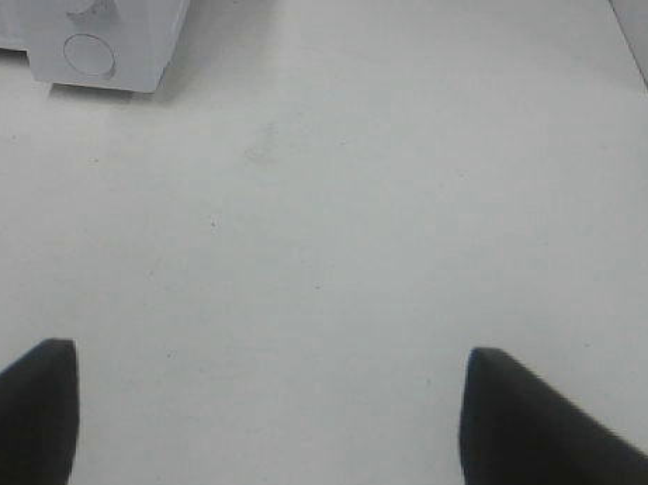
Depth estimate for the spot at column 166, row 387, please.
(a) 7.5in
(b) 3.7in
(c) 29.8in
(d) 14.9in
(d)
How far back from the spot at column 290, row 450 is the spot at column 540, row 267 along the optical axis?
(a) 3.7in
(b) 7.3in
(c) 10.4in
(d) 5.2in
(a)
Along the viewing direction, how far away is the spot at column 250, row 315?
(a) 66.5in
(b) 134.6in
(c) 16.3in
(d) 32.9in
(c)
